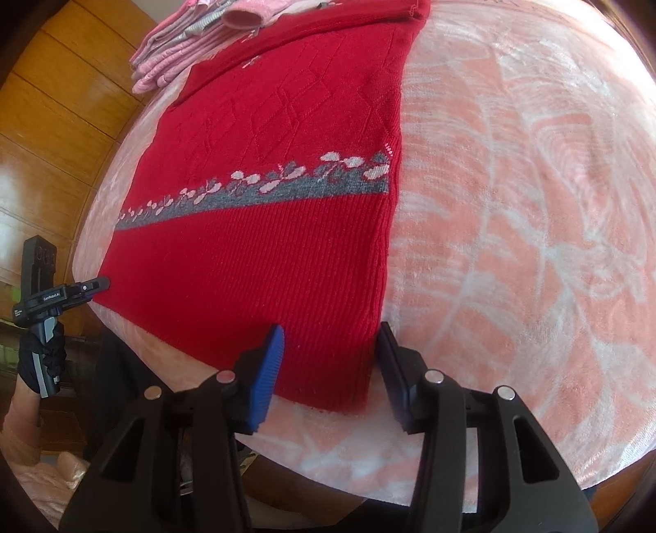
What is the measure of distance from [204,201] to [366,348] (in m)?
0.171

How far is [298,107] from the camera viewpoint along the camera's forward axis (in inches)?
6.91

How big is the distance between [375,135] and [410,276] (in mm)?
92

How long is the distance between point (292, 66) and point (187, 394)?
295mm

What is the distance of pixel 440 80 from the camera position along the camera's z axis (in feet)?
0.449

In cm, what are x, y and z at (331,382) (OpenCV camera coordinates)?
(0.1, 5.4, 11.2)

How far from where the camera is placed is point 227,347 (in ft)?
0.456

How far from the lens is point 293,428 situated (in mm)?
113

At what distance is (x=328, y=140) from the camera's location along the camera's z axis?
15.3 cm

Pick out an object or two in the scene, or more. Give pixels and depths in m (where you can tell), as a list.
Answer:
- blanket (513,205): 0.101 m
- wooden wall (49,123)

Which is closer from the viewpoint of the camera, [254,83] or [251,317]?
[251,317]

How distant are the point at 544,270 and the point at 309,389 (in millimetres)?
130

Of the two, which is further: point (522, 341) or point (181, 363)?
point (181, 363)

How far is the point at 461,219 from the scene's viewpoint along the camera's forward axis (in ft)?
0.363

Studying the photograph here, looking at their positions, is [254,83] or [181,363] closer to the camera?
[181,363]

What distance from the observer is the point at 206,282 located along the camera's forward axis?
159 mm

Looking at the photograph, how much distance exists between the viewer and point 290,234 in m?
0.143

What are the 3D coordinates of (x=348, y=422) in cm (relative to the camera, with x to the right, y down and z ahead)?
(0.9, 7.3, 10.4)
